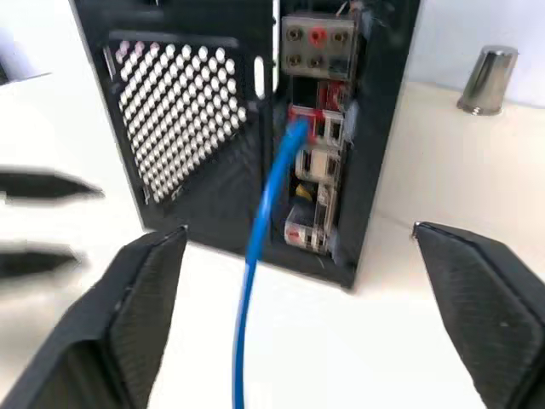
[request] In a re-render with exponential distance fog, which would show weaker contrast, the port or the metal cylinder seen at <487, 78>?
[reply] the metal cylinder
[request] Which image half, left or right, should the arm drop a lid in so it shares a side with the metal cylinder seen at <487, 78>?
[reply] right
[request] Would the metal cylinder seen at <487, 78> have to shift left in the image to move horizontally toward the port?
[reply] yes
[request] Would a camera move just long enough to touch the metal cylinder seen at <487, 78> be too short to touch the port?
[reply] no
